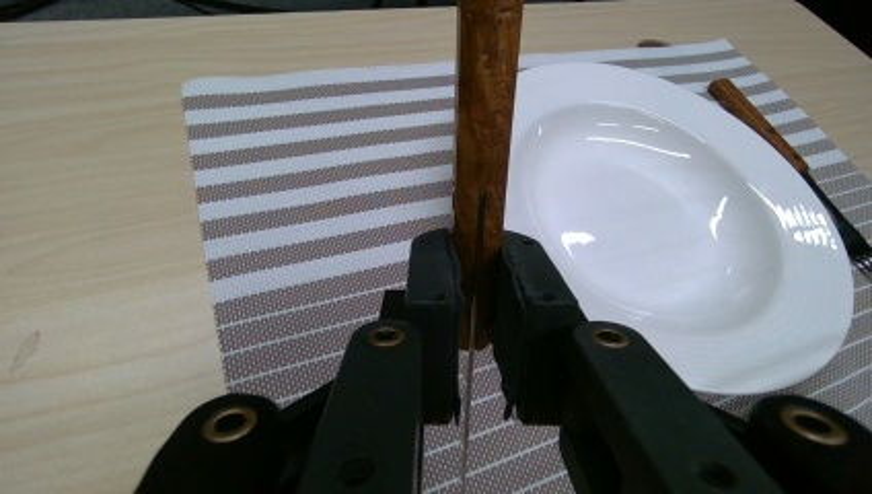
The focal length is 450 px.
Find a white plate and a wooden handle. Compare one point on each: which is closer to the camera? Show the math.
White plate: pixel (679, 223), depth ≈ 26.1 cm
Wooden handle: pixel (476, 110), depth ≈ 8.1 cm
Comparison: 8.1 < 26.1
Closer to the camera: wooden handle
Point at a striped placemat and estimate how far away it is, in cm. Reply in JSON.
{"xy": [321, 153], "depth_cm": 25.3}
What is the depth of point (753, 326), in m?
0.207
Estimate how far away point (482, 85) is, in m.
0.079
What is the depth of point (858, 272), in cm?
27.6
